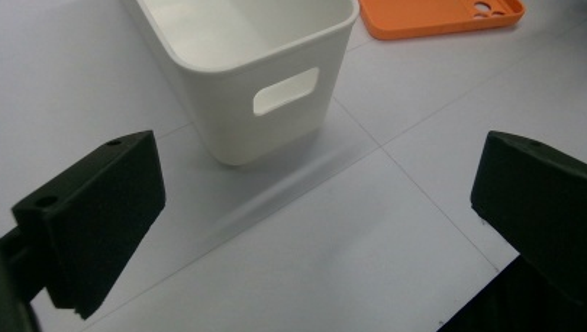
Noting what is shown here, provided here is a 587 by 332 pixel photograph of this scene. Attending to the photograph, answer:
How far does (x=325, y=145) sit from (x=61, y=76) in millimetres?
217

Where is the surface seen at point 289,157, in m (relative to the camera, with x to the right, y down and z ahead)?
(-0.003, -0.006, 0.222)

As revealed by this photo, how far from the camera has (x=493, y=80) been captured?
0.876ft

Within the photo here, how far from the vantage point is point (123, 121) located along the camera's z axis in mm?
232

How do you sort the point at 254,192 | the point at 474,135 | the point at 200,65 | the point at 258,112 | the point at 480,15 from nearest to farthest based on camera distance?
the point at 258,112
the point at 254,192
the point at 474,135
the point at 200,65
the point at 480,15

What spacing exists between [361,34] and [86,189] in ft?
0.925

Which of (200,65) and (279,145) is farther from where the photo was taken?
(200,65)

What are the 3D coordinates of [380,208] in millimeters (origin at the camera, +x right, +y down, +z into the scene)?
(57, 28, 205)

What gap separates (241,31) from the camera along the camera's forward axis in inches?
11.22

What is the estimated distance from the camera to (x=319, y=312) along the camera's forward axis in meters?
0.172

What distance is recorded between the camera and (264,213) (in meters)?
0.200

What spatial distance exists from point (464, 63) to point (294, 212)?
20.8 cm

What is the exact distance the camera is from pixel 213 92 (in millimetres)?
143

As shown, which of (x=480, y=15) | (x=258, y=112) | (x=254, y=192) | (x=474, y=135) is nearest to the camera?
(x=258, y=112)

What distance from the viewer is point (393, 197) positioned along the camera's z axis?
209 millimetres

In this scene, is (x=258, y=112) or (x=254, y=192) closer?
(x=258, y=112)

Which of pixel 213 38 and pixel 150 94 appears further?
pixel 213 38

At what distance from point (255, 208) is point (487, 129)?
0.614 ft

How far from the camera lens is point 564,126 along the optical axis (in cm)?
24.5

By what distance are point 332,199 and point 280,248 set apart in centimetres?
4.7

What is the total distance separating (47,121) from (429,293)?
0.930ft

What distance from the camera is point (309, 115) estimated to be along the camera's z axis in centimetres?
20.4

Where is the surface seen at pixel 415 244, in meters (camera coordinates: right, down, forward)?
(0.076, 0.049, 0.194)
